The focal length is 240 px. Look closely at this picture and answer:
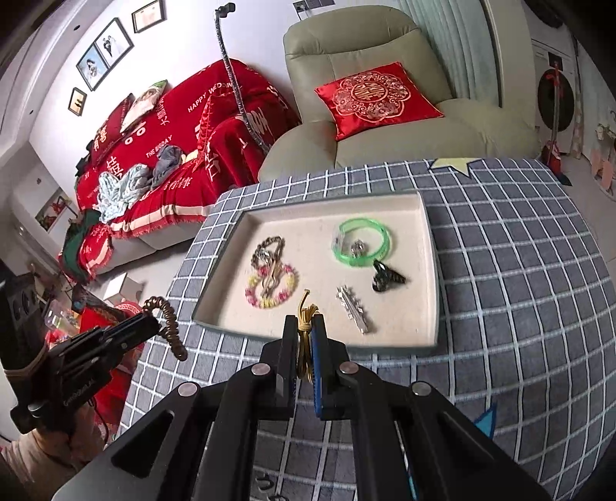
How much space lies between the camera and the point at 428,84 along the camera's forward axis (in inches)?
29.29

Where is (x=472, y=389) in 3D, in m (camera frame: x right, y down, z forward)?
(0.160, 0.118, 0.155)

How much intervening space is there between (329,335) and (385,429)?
0.650ft

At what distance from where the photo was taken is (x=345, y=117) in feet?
2.42

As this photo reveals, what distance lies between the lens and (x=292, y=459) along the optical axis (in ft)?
0.57

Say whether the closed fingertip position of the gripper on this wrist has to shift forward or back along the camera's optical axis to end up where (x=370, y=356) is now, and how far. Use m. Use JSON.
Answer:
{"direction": "forward", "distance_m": 0.088}

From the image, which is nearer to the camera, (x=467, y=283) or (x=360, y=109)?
(x=467, y=283)

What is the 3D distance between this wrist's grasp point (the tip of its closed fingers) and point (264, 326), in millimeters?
163

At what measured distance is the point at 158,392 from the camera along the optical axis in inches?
10.77

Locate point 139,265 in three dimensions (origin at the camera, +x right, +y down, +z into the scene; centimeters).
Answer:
(-137.7, 1.9, 167.1)

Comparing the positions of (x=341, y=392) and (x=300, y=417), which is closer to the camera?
(x=341, y=392)

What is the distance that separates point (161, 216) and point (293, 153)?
32.94 inches

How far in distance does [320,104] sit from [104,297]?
1892 millimetres

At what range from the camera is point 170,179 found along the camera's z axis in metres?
1.15

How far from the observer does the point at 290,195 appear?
0.44 metres

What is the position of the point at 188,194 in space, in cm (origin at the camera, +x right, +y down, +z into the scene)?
(-54.1, -33.3, 101.3)

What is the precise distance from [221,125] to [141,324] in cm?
93.3

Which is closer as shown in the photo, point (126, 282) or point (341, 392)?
point (341, 392)

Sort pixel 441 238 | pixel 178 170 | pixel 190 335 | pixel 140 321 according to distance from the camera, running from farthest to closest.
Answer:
pixel 178 170 > pixel 190 335 > pixel 441 238 > pixel 140 321

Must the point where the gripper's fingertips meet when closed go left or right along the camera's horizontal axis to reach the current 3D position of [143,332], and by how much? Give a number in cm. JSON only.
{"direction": "left", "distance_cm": 13.3}

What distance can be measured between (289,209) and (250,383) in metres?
0.33

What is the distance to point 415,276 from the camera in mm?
249

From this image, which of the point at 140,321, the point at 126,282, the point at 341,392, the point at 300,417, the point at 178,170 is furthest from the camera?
the point at 126,282

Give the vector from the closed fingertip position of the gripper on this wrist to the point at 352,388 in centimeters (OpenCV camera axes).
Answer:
(1.6, 0.7, -5.6)

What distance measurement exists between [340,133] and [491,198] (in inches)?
25.41

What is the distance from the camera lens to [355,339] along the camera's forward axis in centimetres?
23.2

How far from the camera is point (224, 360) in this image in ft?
0.89
